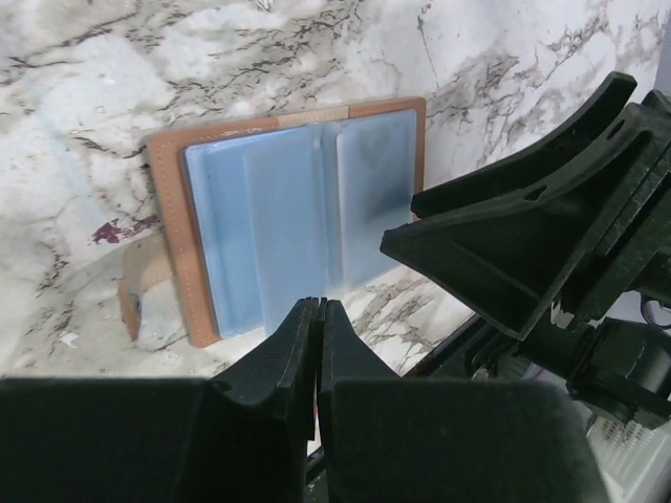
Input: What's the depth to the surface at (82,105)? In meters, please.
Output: About 0.143m.
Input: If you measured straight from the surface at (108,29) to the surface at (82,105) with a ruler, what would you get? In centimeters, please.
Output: About 2.8cm.
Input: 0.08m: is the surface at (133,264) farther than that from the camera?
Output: Yes.
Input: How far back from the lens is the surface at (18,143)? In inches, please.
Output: About 5.3in.
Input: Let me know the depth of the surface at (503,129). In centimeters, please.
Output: About 31.3cm.
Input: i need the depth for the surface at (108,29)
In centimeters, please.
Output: About 14.1cm.
